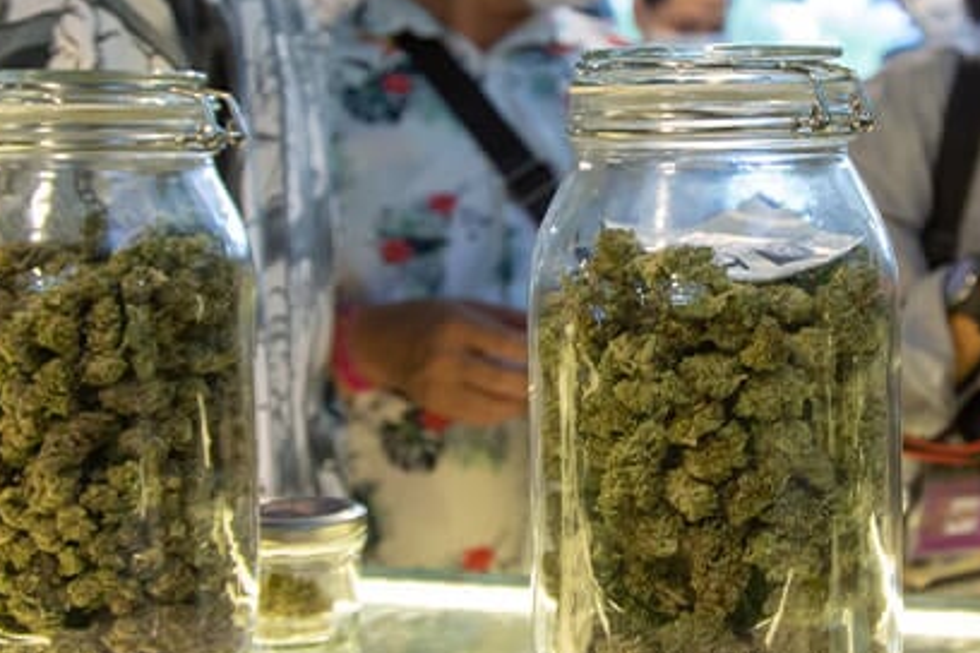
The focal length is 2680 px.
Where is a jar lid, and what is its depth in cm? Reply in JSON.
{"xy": [716, 94], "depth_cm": 85.9}
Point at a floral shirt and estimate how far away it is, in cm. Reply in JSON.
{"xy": [440, 255], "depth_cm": 170.0}
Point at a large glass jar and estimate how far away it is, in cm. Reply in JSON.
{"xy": [712, 435], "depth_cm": 84.0}
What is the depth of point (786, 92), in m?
0.86
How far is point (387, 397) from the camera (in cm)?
172.1
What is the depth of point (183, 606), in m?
0.95
